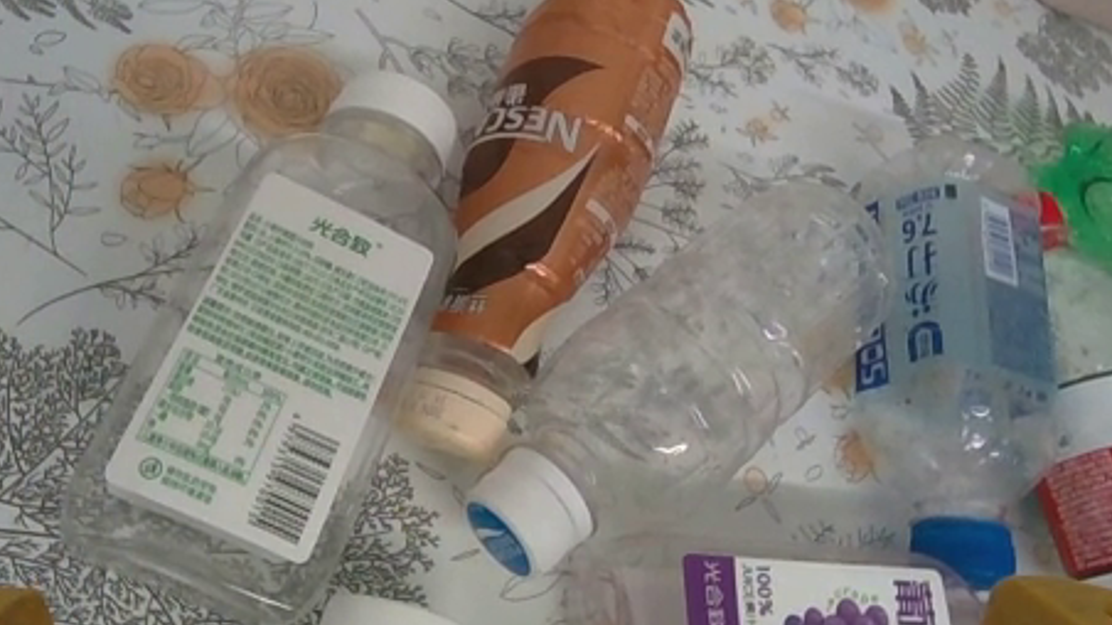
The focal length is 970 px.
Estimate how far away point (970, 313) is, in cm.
33.4
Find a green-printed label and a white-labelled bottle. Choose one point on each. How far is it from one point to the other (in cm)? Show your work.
Green-printed label: pixel (252, 417), depth ≈ 24.1 cm
White-labelled bottle: pixel (220, 481), depth ≈ 23.1 cm
Offset across the image ≈ 1.5 cm
Depth offset = 24.1 − 23.1 = 1.0 cm
Straight-line distance = √(offset across the image² + depth offset²) = √(1.5² + 1.0²) = 1.8 cm
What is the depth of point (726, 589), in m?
0.272
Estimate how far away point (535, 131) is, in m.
0.294
